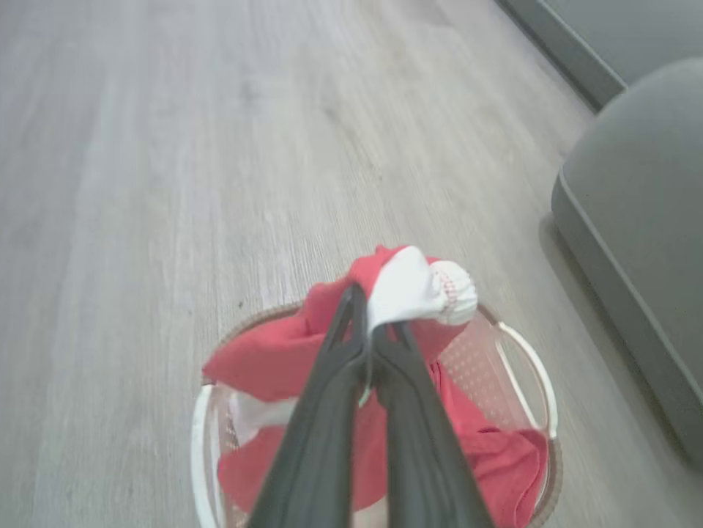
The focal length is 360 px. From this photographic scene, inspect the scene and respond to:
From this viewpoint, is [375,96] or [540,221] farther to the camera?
[375,96]

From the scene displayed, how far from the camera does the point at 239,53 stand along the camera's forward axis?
0.820 meters

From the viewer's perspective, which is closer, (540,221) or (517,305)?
(517,305)

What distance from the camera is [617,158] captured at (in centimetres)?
48.1

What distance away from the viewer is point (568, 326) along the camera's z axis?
1.889ft

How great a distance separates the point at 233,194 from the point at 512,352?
486 millimetres

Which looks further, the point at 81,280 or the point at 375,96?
the point at 375,96

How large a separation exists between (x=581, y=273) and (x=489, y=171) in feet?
0.924

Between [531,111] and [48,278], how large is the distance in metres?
1.072

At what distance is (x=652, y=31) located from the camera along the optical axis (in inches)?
29.93

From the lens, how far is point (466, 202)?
693 millimetres

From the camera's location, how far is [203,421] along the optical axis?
28.0 cm

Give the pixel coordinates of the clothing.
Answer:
(419,290)

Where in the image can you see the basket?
(536, 367)

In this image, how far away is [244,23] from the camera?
0.890 metres

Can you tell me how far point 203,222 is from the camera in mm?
571

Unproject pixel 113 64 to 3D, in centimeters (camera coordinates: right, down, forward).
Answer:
(-48.1, -40.3, 72.5)

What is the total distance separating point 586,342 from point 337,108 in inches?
26.29

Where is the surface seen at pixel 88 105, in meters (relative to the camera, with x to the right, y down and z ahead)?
(-0.478, -0.287, 0.657)
